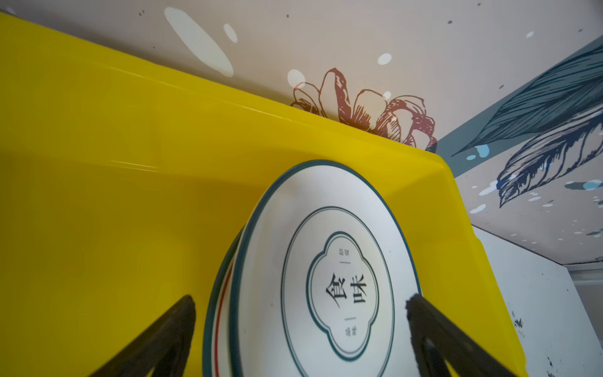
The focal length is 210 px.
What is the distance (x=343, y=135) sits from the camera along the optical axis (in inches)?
6.35

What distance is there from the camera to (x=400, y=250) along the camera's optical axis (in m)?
0.181

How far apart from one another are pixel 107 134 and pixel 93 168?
0.038 m

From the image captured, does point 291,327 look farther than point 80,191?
No

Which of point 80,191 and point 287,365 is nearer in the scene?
point 287,365

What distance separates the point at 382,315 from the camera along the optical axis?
0.155m

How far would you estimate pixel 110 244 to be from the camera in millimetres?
145

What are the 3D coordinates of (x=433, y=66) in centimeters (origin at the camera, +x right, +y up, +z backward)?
(12.2, 10.0, -19.4)

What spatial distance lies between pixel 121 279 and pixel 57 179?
7.8cm

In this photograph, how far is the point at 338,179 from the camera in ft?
0.564

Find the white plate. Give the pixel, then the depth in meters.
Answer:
[326, 261], 0.146 meters

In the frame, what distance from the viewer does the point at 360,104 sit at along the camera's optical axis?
0.231m

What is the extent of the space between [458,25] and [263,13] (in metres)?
0.154

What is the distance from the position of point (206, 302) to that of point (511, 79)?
1.053 feet

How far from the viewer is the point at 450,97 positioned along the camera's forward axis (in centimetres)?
21.7

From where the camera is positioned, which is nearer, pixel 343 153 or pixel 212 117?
pixel 212 117

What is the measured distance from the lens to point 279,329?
113mm

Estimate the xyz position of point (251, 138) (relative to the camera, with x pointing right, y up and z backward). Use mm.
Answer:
(-35, 31, -152)
